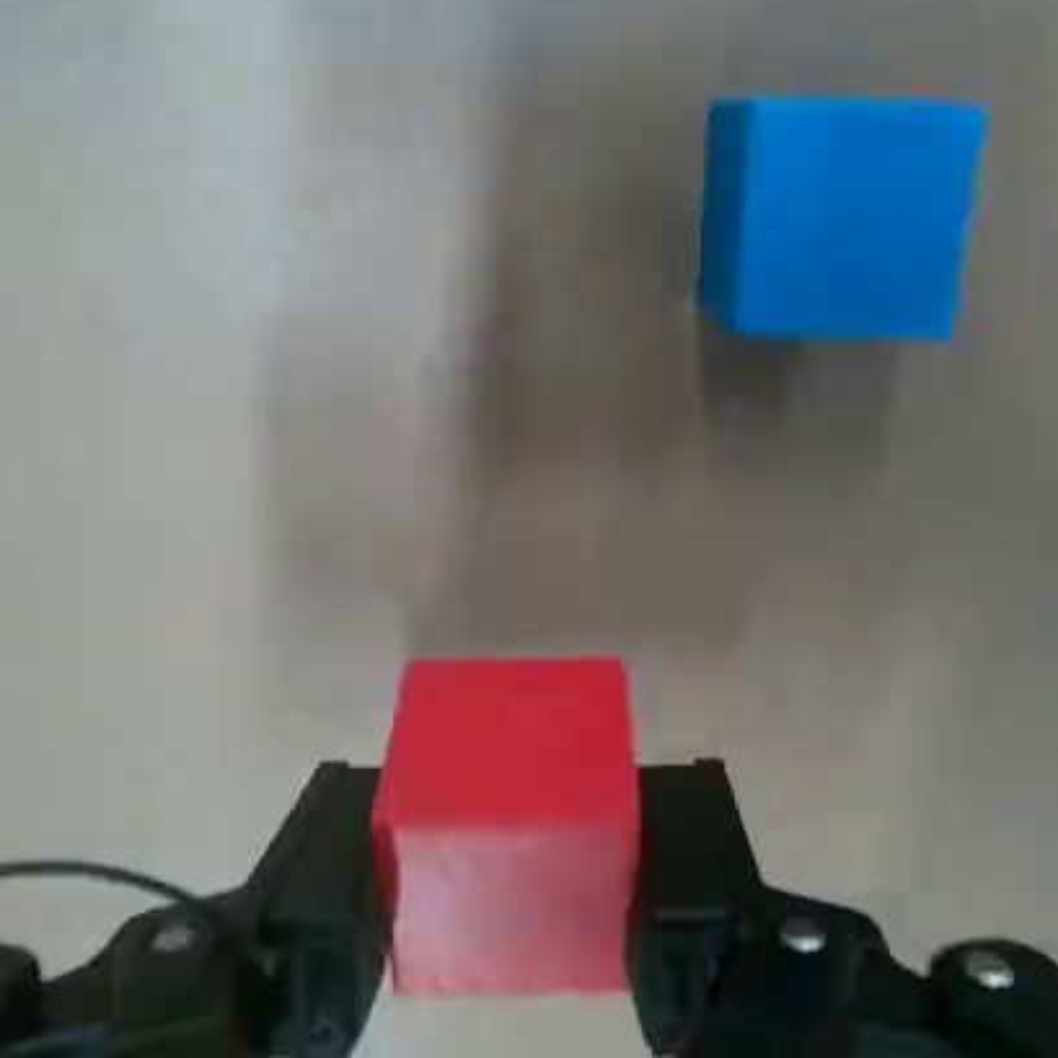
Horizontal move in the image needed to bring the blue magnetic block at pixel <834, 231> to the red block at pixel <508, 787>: left.
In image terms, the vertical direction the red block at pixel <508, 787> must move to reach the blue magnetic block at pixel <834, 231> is up.
